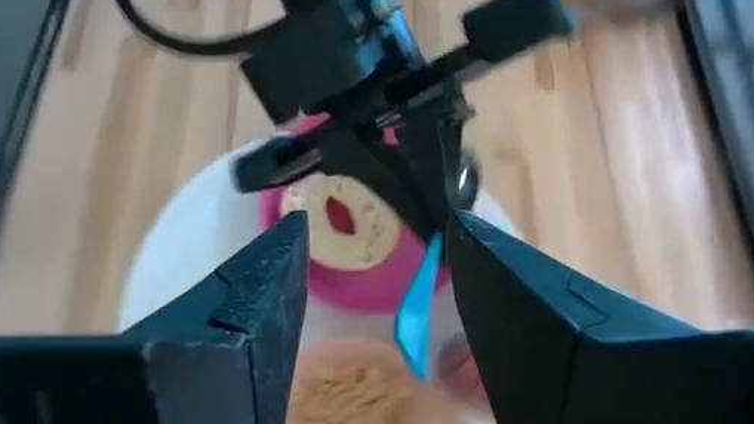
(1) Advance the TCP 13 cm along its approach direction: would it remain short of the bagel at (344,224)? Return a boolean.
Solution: true
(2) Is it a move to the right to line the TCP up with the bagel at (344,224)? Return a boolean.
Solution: false
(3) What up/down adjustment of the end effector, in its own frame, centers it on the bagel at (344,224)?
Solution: down: 15.1 cm
